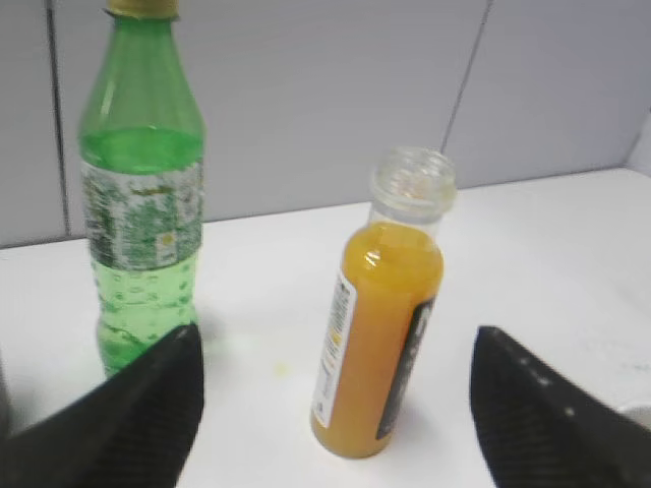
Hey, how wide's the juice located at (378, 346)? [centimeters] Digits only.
4.9
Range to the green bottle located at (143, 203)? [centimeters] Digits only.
25.6
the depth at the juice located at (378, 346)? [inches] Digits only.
9.8
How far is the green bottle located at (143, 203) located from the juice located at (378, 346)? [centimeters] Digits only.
14.0
